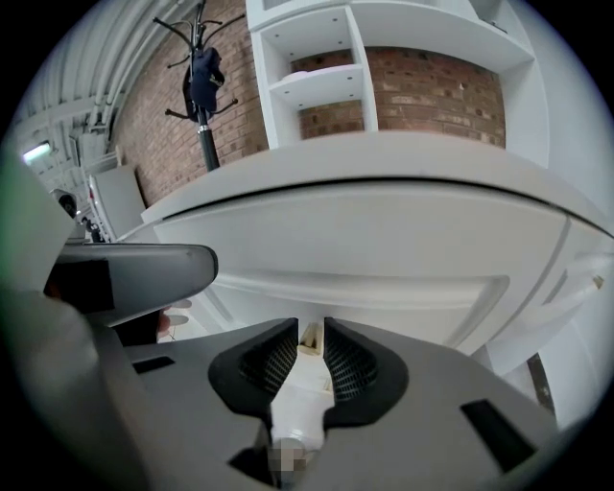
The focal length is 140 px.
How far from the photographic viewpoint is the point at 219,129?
2.129 feet

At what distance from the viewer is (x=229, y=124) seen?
2.038ft

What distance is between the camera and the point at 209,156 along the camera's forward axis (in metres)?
0.42

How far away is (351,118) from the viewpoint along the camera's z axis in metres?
0.50

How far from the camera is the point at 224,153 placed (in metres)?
0.73

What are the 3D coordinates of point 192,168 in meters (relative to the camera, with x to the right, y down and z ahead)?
(-0.888, -0.583, 0.832)

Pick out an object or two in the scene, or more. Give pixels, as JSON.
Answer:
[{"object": "coat stand", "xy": [202, 78]}]

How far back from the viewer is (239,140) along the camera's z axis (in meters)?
0.67

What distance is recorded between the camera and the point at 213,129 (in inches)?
25.75

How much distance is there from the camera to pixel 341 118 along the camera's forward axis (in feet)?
1.66
